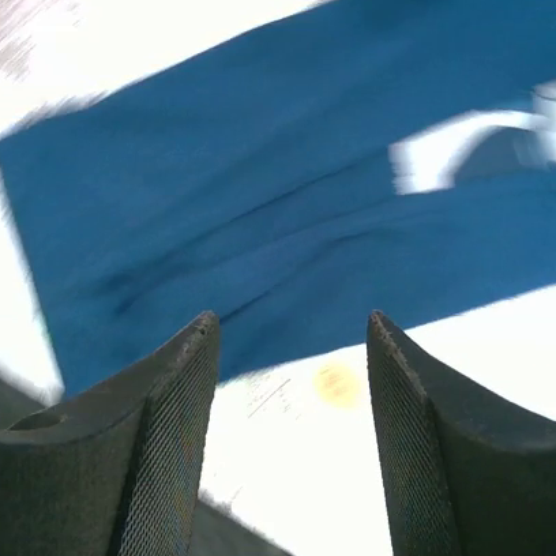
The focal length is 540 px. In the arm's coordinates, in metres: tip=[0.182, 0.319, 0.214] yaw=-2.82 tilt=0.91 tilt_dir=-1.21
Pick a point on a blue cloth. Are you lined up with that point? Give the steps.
Blue cloth: pixel (224, 187)
Going straight down, the gripper lands at: (308, 295)
Gap right in the picture ≈ -0.054 m
Gap up in the picture ≈ 0.070 m
Picture right, in the arm's axes = (cos(yaw), sin(yaw)) = (cos(-2.82), sin(-2.82)) = (-0.949, -0.316)
Picture up, in the arm's axes = (-sin(yaw), cos(yaw)) = (0.316, -0.949)
Move = gap right × picture right + gap up × picture up = -0.054 × (-0.949, -0.316) + 0.070 × (0.316, -0.949) = (0.073, -0.049) m
Goal = tip + move = (0.182, 0.319) + (0.073, -0.049) = (0.255, 0.270) m
Distance to move = √(0.073² + (-0.049)²) = 0.088 m
Lined up (within 0.02 m)? 0.088 ≥ 0.02, so no
